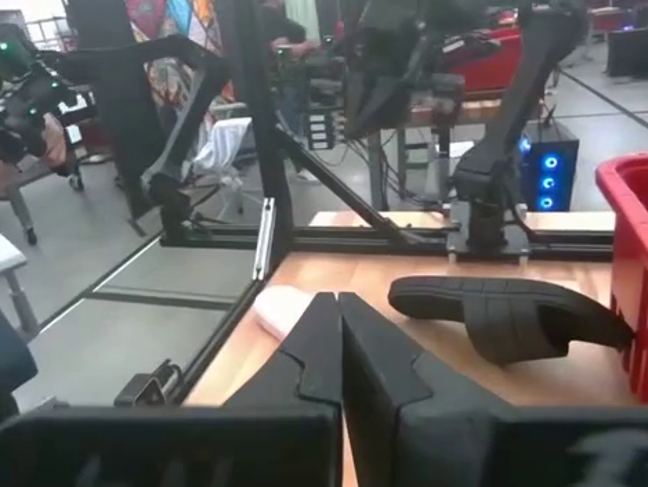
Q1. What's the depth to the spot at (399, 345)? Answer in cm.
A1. Estimated at 7.4 cm.

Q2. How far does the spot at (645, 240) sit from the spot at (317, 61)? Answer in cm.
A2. It's about 36.3 cm.

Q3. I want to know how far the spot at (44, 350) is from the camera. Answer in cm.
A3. It's roughly 212.9 cm from the lens.

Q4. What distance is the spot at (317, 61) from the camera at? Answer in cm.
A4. The camera is 50.8 cm from the spot at (317, 61).

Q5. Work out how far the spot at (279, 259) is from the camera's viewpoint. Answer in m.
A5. I'd estimate 0.832 m.

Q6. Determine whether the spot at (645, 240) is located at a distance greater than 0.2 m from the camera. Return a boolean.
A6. True

